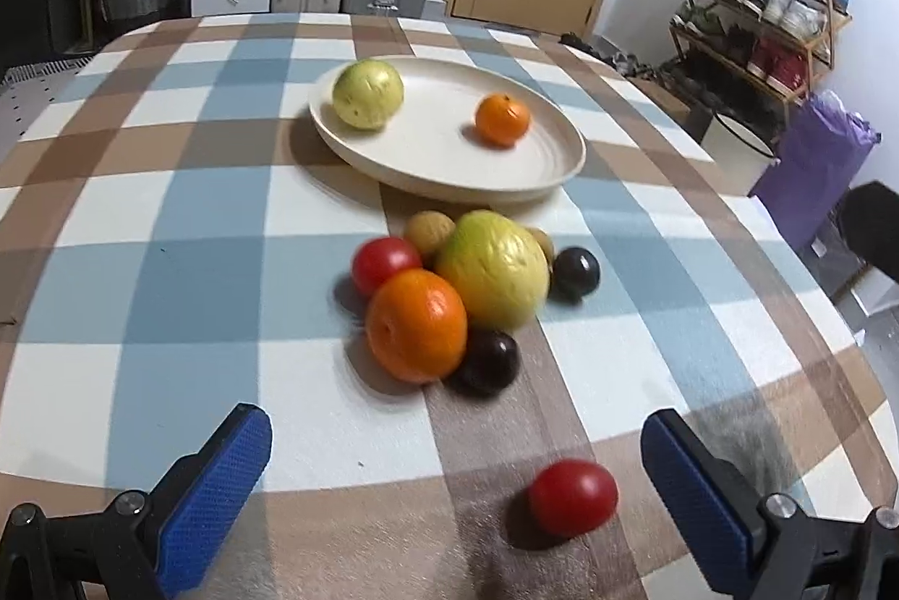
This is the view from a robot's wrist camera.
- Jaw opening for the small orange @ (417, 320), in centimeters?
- Approx. 3.8cm
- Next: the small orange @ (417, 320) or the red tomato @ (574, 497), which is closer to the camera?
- The red tomato
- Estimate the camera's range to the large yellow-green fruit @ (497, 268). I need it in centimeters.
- Approx. 17.4cm
